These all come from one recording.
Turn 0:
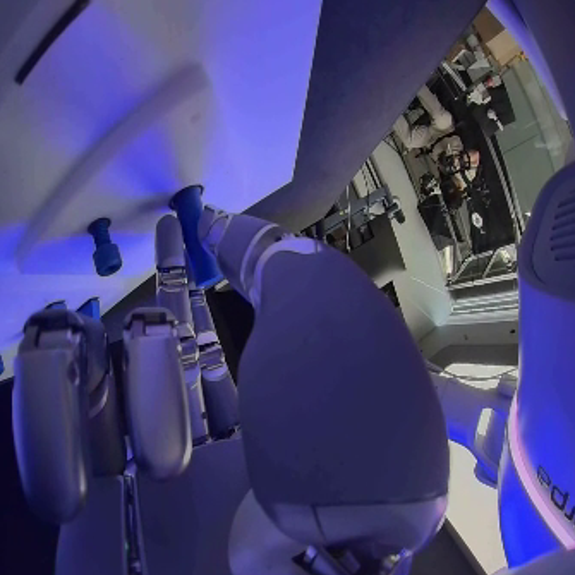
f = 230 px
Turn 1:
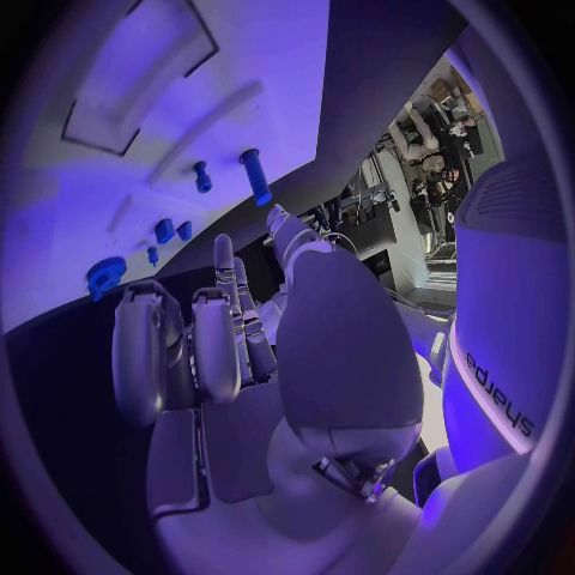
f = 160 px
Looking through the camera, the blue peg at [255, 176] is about 13.3 centimeters away.
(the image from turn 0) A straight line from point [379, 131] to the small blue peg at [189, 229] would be 23.8 centimeters long.
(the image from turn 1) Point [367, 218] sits 127.7 centimeters from the camera.
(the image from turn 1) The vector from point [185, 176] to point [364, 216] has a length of 147.8 centimeters.
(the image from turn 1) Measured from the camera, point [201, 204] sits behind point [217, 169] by 4.4 centimeters.
